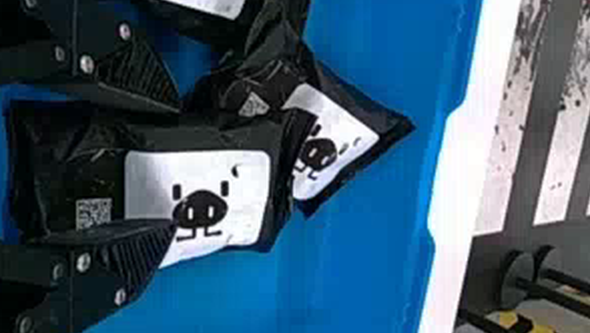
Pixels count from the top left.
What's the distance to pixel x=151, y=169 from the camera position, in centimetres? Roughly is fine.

18 cm

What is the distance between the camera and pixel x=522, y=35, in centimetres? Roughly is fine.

179 cm

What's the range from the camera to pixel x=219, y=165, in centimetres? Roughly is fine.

19 cm

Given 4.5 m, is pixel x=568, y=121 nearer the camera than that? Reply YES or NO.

YES

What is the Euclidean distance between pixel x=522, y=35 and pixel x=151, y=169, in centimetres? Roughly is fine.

200 cm

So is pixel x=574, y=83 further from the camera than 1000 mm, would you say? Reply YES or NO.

YES

